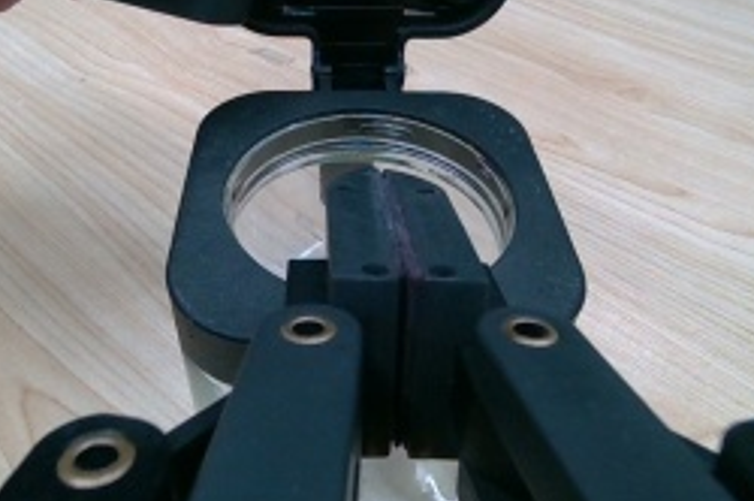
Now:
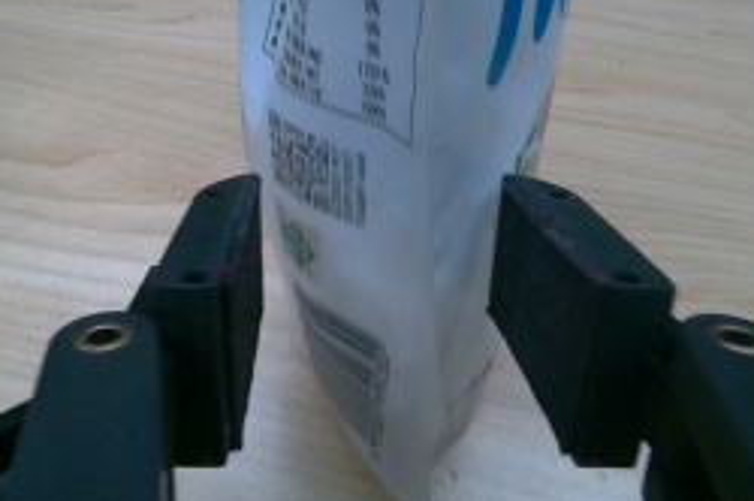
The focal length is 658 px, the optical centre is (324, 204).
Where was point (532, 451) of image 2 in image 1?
out of view
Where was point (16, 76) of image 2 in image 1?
hidden
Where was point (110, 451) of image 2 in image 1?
on the gripper
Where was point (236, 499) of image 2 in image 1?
out of view
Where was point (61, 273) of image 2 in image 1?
out of view
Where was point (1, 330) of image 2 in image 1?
out of view
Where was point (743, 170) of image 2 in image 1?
out of view
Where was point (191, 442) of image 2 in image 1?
on the gripper
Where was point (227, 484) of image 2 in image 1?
out of view
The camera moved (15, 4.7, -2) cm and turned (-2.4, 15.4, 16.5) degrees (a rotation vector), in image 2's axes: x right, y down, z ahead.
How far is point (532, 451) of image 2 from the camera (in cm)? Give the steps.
Same point in image 1: out of view, so can't triangulate
Estimated depth ≈ 14.9 cm
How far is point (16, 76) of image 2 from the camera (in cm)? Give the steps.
Same point in image 1: hidden, so can't triangulate
Estimated depth ≈ 26.2 cm
